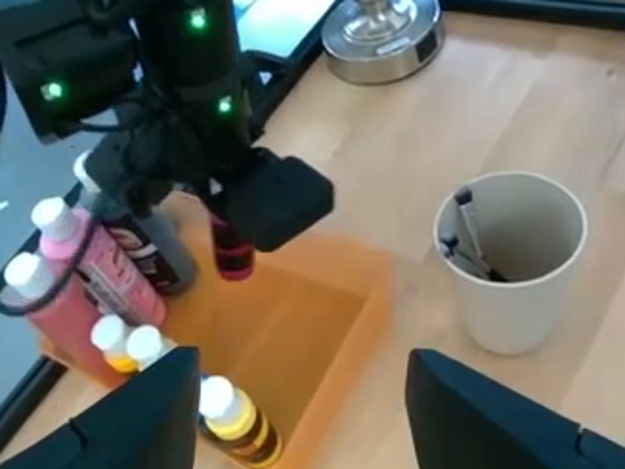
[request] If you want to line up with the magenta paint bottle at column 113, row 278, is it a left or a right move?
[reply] left
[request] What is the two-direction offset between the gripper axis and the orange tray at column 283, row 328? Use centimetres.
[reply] right 2.2, down 17.5
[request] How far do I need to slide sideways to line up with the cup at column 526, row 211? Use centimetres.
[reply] right 17.2
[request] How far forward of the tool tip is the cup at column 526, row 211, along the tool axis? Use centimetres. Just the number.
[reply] 29.3
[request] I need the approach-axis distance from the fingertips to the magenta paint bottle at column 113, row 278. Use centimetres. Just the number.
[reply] 37.5
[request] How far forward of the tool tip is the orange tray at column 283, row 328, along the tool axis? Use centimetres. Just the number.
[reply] 38.4
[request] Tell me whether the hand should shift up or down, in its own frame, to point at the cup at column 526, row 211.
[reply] down
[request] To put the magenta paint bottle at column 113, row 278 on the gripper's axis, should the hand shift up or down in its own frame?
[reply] down
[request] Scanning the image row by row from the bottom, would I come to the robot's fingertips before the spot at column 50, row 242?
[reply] yes
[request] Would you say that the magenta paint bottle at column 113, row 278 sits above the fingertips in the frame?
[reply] yes
